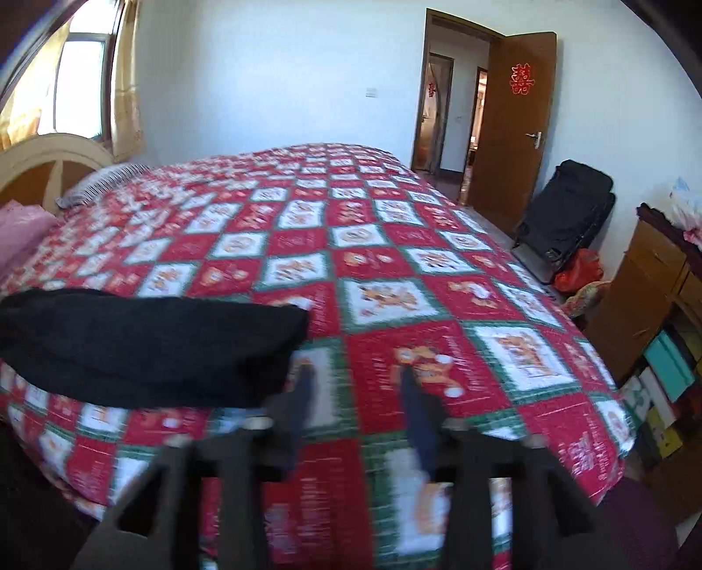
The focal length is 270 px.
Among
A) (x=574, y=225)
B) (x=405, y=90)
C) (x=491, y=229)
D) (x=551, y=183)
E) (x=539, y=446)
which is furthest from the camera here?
(x=491, y=229)

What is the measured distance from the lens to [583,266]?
4.036 feet

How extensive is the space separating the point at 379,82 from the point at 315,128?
0.731 m

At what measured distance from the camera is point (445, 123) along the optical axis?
10.581ft

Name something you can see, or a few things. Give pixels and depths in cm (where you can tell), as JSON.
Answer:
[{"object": "open door", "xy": [509, 126], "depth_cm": 181.9}, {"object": "pants", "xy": [149, 346]}, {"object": "wooden cabinet", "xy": [649, 285]}, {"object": "black bag", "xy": [566, 210], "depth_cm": 137.1}, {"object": "bedspread", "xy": [395, 245]}, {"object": "striped pillow", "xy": [101, 179]}]

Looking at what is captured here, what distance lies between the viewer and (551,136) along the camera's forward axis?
1438 mm

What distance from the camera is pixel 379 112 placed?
6.436ft

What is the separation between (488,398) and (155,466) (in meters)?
0.167

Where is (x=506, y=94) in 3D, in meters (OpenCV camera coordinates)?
(1.456, -1.991, 1.675)

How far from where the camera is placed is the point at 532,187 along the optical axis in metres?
1.767

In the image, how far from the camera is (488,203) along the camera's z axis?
8.002 ft

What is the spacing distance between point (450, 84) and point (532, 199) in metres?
2.559

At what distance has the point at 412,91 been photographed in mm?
1840

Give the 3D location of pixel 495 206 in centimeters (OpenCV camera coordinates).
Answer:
(143.3, -97.2, 234.8)

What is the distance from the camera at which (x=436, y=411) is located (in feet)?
0.286

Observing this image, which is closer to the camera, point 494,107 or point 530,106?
point 530,106

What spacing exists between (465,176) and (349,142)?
253.4 centimetres

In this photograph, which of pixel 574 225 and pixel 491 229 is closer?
pixel 574 225
